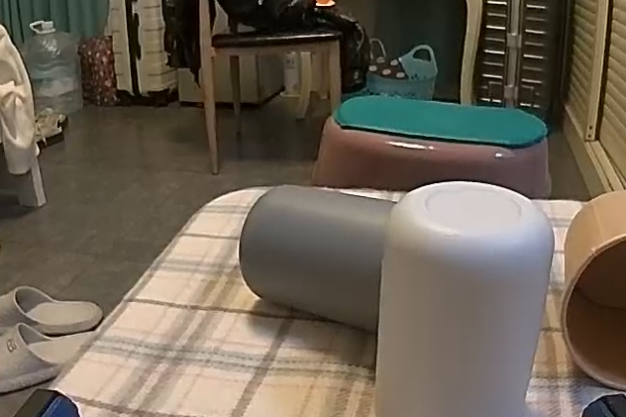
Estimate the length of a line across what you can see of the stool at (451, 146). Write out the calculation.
Actual span ~ 31.6 cm
Edge pixels: (321, 139), (546, 152)
Span in the image = sqrt((546 - 321)**2 + (152 - 139)**2) = 225 px
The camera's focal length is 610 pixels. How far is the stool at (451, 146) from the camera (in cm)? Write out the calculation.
Depth = focal length * actual span / span in the image = 610 * 31.6 / 225 = 85.7 cm
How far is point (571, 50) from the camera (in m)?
2.288
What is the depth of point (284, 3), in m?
1.817
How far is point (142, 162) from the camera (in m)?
2.107
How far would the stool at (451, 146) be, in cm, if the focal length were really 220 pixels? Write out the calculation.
Depth = focal length * actual span / span in the image = 220 * 31.6 / 225 = 30.9 cm
